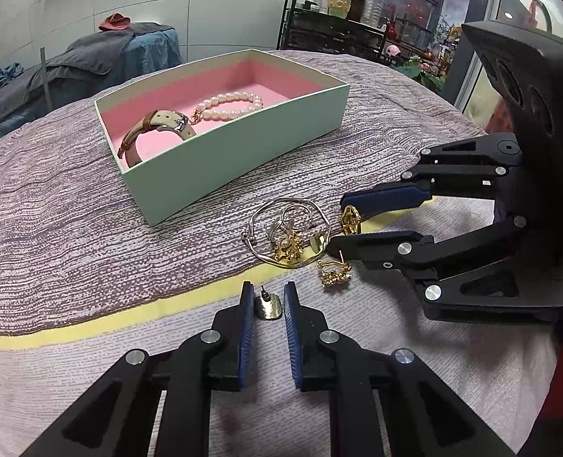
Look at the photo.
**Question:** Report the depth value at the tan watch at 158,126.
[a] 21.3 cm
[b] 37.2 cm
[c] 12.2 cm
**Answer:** c

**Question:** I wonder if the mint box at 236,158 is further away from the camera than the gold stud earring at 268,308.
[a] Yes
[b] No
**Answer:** a

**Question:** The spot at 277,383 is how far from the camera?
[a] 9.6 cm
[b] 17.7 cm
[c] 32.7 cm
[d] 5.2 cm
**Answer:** a

